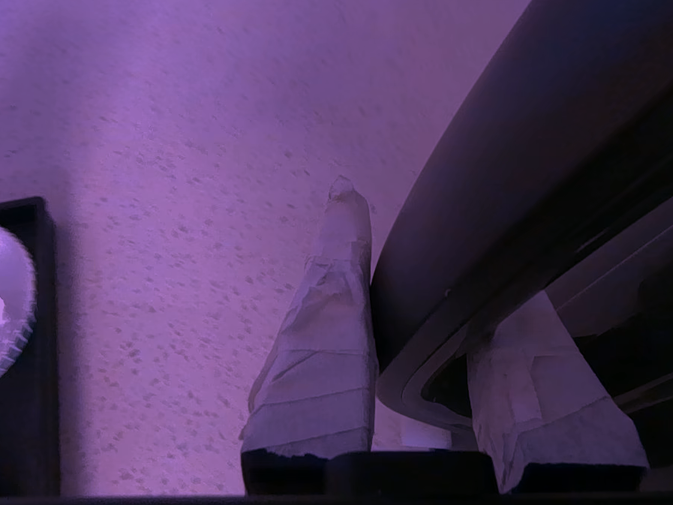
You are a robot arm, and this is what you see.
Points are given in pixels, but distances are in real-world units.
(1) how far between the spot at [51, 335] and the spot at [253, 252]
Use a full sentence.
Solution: The spot at [51, 335] and the spot at [253, 252] are 10.0 cm apart.
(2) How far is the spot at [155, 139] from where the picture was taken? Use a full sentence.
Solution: In this image, the depth of the spot at [155, 139] is roughly 29.5 cm.
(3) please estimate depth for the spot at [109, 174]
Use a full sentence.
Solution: In this image, the depth of the spot at [109, 174] is roughly 28.1 cm.
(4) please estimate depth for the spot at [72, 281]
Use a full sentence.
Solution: Relative to the camera, the spot at [72, 281] sits at a depth of 24.8 cm.
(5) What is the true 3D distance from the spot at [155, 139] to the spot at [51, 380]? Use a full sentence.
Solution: Measured in 3D, the distance from the spot at [155, 139] to the spot at [51, 380] is 14.6 cm.
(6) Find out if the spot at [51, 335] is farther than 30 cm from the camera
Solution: No
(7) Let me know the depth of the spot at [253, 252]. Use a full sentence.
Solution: The spot at [253, 252] lies at roughly 26.0 cm from the camera.
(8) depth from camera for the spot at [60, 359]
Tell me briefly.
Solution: The depth of the spot at [60, 359] is 22.9 cm.
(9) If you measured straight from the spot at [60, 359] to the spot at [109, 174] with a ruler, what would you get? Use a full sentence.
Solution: distance from the spot at [60, 359] to the spot at [109, 174] is roughly 10.6 cm
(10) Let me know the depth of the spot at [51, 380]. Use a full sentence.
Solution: The distance from the camera to the spot at [51, 380] is 22.0 cm.
